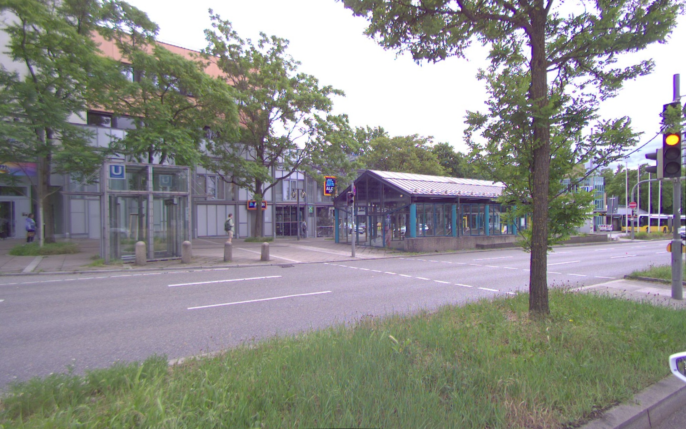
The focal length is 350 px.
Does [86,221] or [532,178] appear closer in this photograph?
[532,178]

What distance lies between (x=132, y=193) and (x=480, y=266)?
14.2 meters

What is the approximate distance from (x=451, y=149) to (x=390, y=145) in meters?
35.4

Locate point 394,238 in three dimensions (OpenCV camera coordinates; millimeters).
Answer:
(3889, 1606, 27808)

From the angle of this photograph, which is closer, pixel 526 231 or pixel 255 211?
pixel 526 231

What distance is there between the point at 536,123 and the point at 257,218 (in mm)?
23441

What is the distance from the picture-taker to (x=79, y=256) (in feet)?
44.1

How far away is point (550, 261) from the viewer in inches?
515

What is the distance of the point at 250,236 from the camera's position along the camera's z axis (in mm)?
25283

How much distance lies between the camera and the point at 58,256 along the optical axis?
1358 centimetres

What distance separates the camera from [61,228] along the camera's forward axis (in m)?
22.9

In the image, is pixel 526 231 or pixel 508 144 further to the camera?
pixel 508 144

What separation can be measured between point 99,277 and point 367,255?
33.2 feet

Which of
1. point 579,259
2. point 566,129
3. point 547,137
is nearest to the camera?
point 566,129

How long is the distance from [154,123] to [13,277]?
25.0 feet

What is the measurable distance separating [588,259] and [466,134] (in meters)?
11.7

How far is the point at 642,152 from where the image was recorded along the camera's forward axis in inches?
282

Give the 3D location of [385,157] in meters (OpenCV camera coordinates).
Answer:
(4.01, -5.74, 35.49)

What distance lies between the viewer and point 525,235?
4508mm

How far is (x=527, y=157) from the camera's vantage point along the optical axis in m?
4.41

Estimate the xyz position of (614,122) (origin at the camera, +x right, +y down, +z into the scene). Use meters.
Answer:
(3.22, -1.09, 4.22)

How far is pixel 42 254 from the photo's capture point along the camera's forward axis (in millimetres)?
13920

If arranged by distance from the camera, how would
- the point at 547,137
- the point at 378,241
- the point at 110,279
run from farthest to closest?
the point at 378,241
the point at 110,279
the point at 547,137
